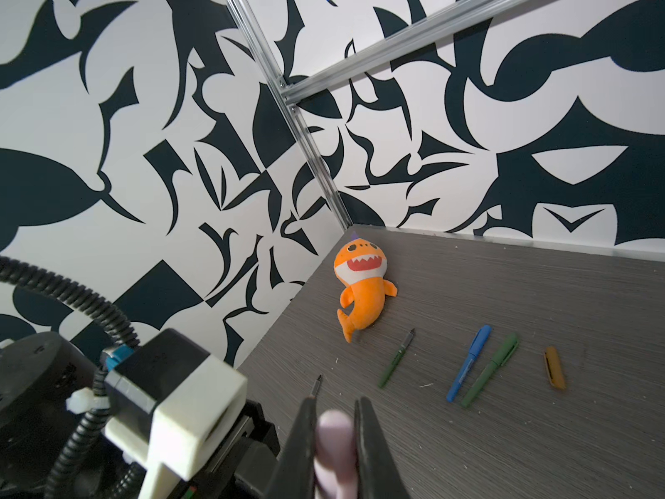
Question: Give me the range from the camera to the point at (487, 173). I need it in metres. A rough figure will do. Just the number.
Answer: 0.56

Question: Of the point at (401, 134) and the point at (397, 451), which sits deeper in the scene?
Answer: point at (401, 134)

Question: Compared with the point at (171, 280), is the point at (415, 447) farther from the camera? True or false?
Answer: false

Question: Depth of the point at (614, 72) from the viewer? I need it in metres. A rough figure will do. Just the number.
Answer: 0.37

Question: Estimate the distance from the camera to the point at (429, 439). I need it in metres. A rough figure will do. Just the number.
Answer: 0.41

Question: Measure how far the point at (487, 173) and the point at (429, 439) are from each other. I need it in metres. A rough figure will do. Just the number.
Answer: 0.47

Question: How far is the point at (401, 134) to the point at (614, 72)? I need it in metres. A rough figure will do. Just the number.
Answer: 0.34

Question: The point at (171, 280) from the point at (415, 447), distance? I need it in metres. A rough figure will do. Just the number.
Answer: 0.58

